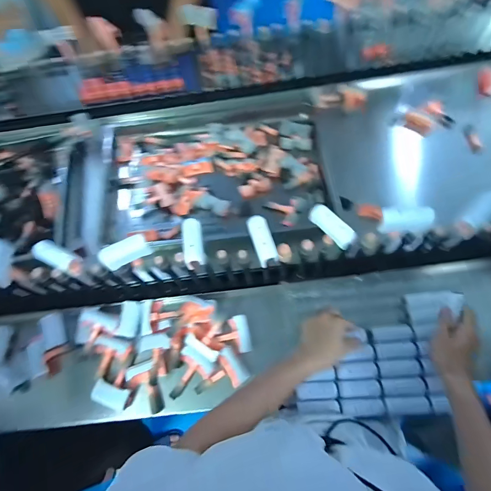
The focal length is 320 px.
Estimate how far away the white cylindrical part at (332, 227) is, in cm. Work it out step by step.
Edges: (312, 207), (352, 244)
Real size ≈ 8.5 cm
Size in pixels = √((352 - 312)² + (244 - 207)²) = 54 px
Depth = focal length · real size / size in pixels = 320 · 8.5 / 54 = 50.4 cm
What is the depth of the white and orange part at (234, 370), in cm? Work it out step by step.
Edges: (223, 348), (243, 383)
Real size ≈ 8.4 cm
Size in pixels = √((243 - 223)² + (383 - 348)²) = 40 px
Depth = focal length · real size / size in pixels = 320 · 8.4 / 40 = 67.2 cm
